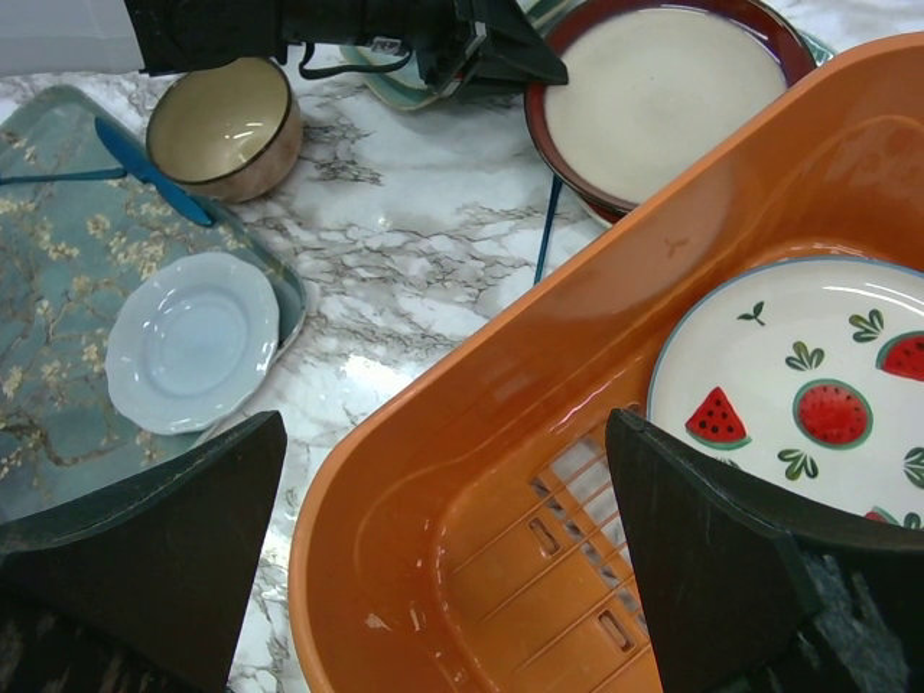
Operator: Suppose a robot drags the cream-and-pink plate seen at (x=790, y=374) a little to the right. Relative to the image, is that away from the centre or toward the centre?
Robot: Away from the centre
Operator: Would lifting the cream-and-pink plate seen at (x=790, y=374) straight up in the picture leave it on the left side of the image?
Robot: No
